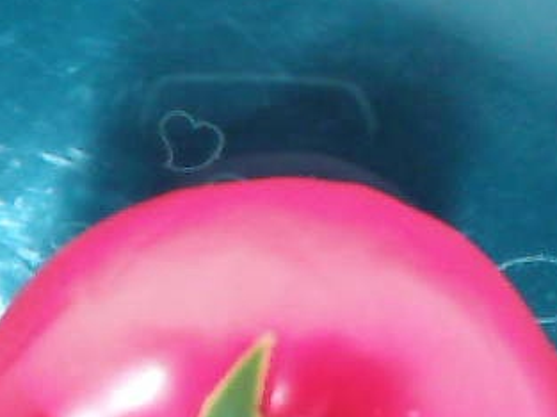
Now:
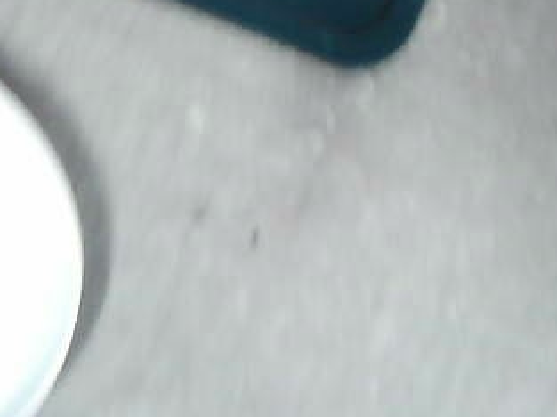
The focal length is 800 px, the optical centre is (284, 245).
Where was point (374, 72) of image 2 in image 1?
out of view
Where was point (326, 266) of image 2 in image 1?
out of view
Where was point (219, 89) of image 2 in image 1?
out of view
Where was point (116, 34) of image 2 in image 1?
out of view
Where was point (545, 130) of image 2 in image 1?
out of view
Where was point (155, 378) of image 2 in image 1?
out of view
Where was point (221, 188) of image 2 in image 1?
out of view
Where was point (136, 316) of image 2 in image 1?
out of view
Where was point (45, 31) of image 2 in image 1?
out of view
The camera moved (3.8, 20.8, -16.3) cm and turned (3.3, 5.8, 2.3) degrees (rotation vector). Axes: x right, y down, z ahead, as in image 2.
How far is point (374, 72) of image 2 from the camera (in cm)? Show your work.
Match in image 1: out of view, so can't triangulate
Estimated depth ≈ 32.5 cm
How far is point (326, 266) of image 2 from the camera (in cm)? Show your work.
Match in image 1: out of view, so can't triangulate
Estimated depth ≈ 33.0 cm
